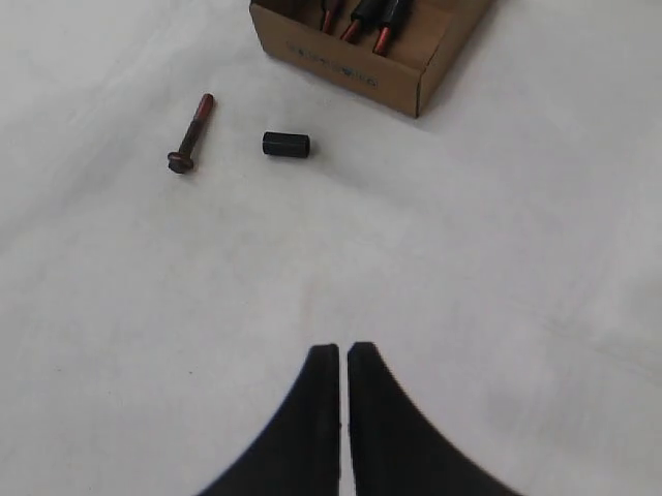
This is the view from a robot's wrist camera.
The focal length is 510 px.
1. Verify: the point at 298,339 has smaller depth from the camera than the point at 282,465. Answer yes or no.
no
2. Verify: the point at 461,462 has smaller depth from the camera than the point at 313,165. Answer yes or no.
yes
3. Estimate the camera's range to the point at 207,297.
I'd say 346 millimetres.
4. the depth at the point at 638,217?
It's about 327 millimetres away.
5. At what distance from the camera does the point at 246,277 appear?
That's 347 millimetres.
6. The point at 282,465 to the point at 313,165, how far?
approx 306 millimetres
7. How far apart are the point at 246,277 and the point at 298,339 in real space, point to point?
About 56 millimetres.
